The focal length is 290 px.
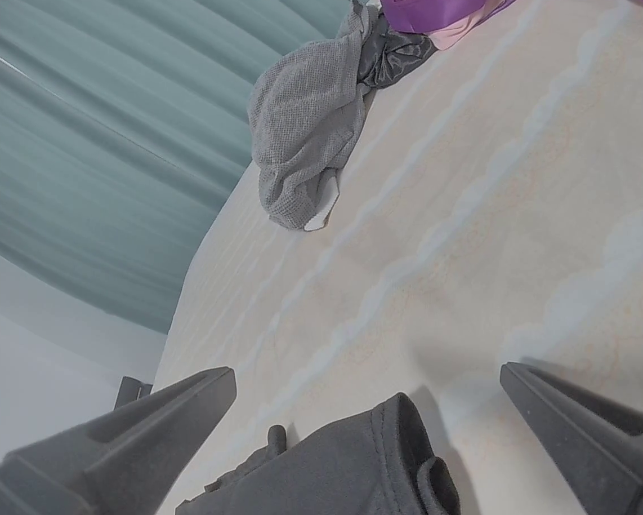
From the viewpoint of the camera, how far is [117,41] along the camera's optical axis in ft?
3.314

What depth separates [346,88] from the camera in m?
0.299

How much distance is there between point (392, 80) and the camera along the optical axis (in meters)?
0.279

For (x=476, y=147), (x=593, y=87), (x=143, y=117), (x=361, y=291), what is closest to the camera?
(x=593, y=87)

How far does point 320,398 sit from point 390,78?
12.22 inches

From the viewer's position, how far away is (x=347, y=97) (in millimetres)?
299

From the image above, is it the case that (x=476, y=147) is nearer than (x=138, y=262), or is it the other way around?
(x=476, y=147)

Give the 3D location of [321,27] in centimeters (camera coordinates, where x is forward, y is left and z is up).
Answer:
(109.3, 2.7, 102.8)

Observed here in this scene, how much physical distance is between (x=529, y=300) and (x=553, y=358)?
0.077 ft

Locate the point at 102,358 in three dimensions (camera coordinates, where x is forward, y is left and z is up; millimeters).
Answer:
(2024, 1749, -822)

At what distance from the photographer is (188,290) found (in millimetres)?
1042

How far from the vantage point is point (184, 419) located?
0.233 feet

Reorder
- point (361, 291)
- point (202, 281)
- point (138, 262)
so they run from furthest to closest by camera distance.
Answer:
point (138, 262), point (202, 281), point (361, 291)

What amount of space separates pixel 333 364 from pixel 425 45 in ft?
0.987

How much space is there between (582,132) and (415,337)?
121 mm

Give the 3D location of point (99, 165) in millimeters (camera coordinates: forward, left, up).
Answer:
(1398, 1262, 475)

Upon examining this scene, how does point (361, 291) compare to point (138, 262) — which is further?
point (138, 262)

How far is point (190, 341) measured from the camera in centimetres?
63.0

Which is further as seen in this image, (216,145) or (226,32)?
(216,145)

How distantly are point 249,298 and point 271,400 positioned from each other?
0.169 meters

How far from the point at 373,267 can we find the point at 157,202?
1.759m

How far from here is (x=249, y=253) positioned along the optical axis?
0.470m

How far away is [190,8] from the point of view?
0.978 metres
